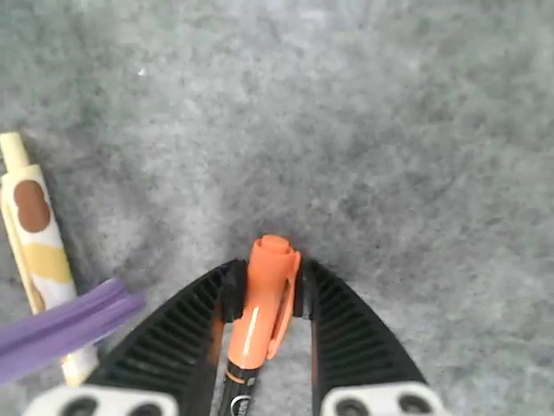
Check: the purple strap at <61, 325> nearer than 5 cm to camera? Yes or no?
no
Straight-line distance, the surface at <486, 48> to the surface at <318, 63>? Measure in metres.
My estimate is 0.043 m.
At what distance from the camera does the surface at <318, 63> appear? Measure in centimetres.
It's about 10.6 cm away.
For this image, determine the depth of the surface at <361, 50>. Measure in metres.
About 0.104 m.
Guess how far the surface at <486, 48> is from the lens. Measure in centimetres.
The surface at <486, 48> sits about 10.1 cm away.
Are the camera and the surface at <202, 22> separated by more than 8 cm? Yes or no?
yes
